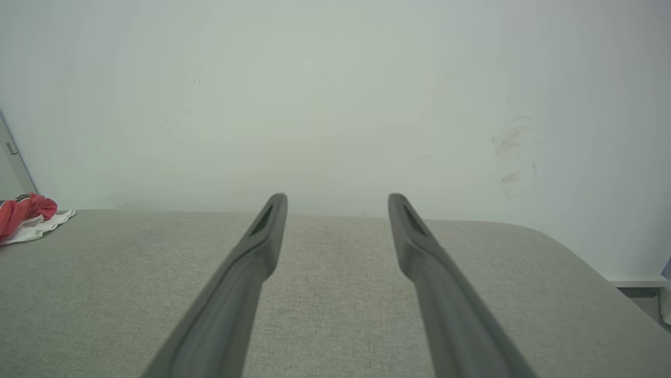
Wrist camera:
Looking at pixel column 597, row 341 and pixel column 451, row 236, the camera sits closer to pixel column 597, row 341.
The front-to-back separation from pixel column 156, row 333 back to pixel column 511, row 20 is 252 mm.
Looking through the camera, pixel column 468, row 166 is about 615 mm away.
In this image, the depth of pixel column 180, row 348 is roughly 54 mm.
Pixel column 55, row 41 appears at a camera distance of 601 mm.
